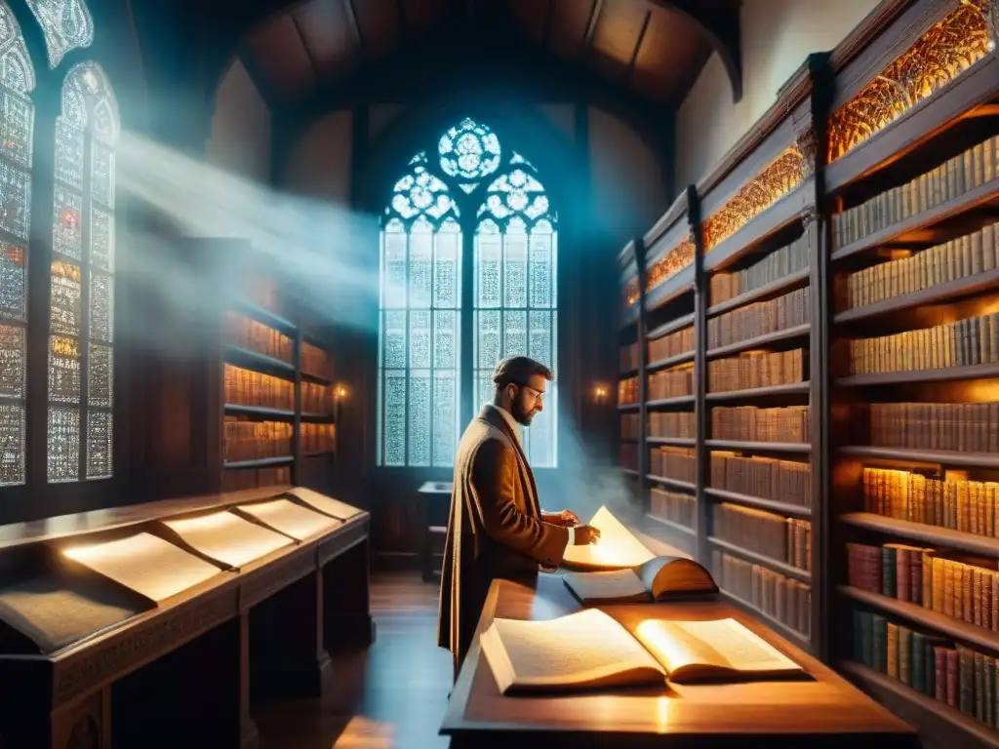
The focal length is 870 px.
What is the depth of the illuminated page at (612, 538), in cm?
290.8
